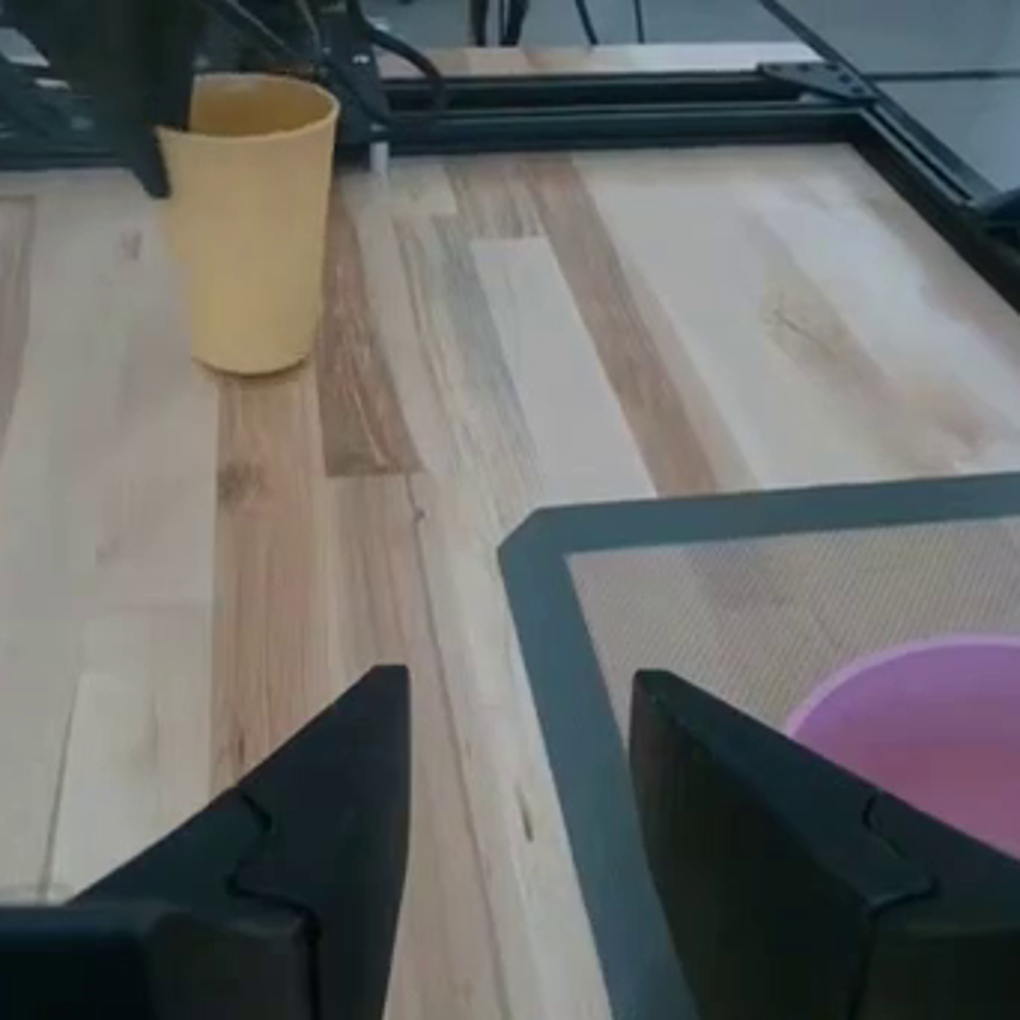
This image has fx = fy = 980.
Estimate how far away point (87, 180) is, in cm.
56.5
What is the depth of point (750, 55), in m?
0.692
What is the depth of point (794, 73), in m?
0.654
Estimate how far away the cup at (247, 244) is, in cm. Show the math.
Physical size ~ 12.3 cm
Endpoints: (247, 76), (247, 374)
Apparent size = 374 - 76 = 298 px
Depth = focal length * physical size / apparent size = 980 * 12.3 / 298 = 40.4 cm
